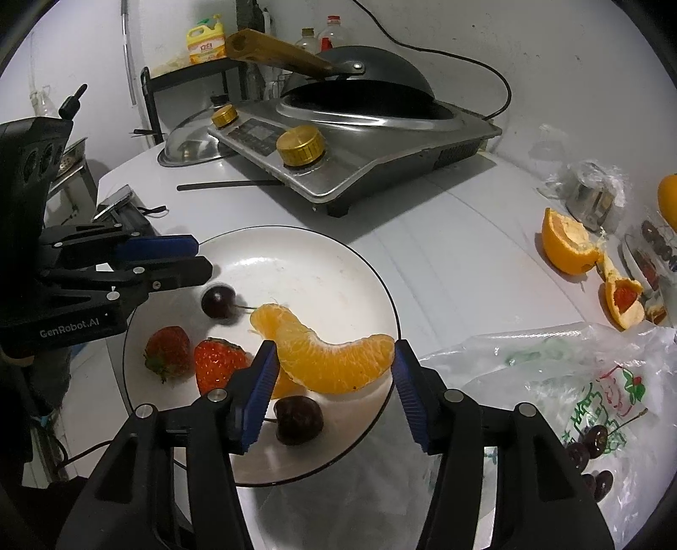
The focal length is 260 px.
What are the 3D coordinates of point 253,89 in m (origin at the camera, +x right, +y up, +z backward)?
(-0.313, 0.721, -0.776)

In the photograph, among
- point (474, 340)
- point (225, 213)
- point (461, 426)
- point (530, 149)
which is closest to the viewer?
point (461, 426)

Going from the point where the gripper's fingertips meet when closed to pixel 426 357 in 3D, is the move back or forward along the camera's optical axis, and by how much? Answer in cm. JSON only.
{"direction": "forward", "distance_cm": 3.7}

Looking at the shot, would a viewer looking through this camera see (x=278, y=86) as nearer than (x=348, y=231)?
No

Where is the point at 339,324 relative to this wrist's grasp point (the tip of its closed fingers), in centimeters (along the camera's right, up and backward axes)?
(0.2, 0.4, -4.7)

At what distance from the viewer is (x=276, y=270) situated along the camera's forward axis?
8.12 inches

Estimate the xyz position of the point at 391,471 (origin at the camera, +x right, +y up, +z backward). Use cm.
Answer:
(3.2, -11.2, -11.7)

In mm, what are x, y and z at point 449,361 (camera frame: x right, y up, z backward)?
(77, -57, -155)

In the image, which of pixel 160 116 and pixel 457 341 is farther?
pixel 160 116

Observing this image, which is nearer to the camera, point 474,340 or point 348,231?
point 474,340

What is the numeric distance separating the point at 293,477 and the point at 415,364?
0.08 metres

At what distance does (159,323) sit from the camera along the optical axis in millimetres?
164

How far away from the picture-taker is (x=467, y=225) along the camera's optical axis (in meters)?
0.27

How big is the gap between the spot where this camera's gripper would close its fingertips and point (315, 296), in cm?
6.8

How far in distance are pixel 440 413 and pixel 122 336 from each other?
0.804ft

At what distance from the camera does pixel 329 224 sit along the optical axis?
264 millimetres

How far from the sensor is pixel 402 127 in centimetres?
25.0

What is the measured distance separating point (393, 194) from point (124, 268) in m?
0.29

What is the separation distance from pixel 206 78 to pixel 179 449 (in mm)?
1215

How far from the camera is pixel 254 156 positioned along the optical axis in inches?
9.62

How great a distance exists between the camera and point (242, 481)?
89 mm

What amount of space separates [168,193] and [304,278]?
0.29 metres

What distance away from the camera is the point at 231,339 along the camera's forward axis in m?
0.17

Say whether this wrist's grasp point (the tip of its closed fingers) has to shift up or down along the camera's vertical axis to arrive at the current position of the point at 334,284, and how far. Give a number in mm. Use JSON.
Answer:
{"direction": "up", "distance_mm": 31}

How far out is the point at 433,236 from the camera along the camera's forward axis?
0.832ft

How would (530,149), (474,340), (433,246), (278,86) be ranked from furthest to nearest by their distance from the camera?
(278,86), (530,149), (433,246), (474,340)

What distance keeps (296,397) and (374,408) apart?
0.04 meters
